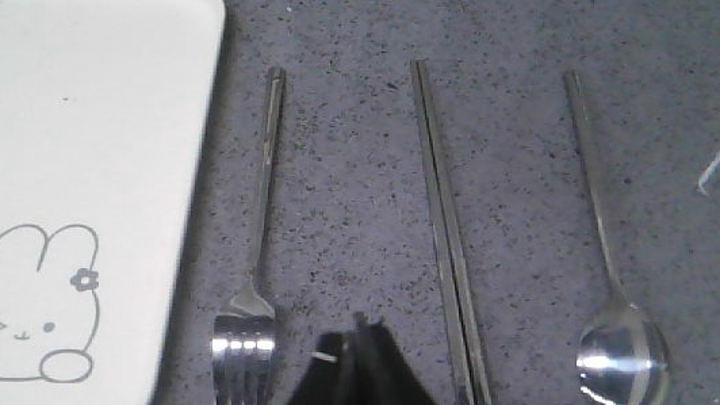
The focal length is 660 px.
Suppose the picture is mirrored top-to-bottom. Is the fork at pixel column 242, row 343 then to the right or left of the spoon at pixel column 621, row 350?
left
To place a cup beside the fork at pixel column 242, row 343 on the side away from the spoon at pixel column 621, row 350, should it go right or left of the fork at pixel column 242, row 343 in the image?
left
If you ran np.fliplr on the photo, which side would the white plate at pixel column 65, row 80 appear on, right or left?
right
